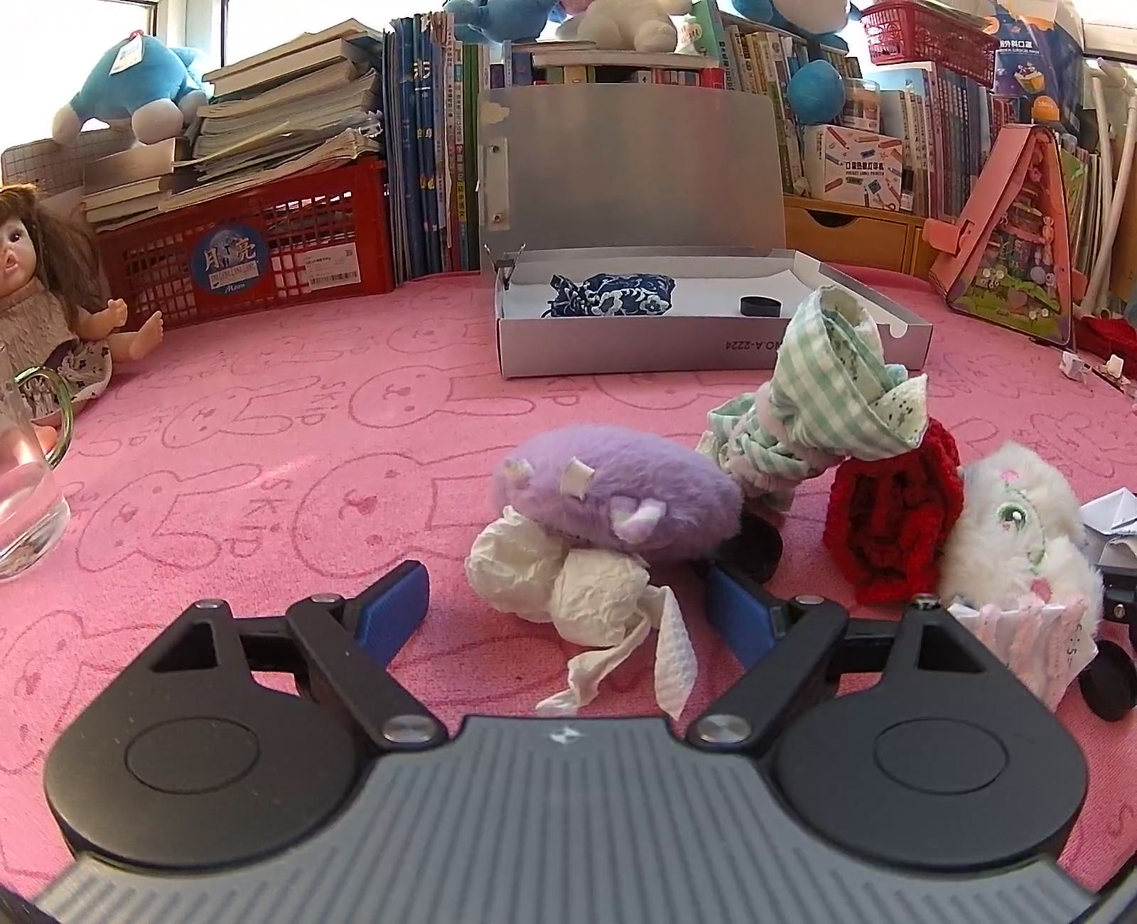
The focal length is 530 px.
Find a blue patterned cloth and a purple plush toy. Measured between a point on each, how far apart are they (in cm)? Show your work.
Blue patterned cloth: pixel (612, 294), depth ≈ 33.6 cm
Purple plush toy: pixel (622, 497), depth ≈ 13.6 cm
Gap in the image plane ≈ 11.3 cm
Depth gap = 33.6 - 13.6 = 20.0 cm
Total distance = √(gap in the image plane² + depth gap²) = √(11.3² + 20.0²) = 23.0 cm
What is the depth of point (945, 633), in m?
0.074
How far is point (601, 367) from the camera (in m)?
0.301
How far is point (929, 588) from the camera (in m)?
0.132
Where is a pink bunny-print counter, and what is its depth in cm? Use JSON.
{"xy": [285, 440], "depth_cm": 25.1}
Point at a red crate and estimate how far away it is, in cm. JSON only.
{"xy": [249, 241], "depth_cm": 46.2}
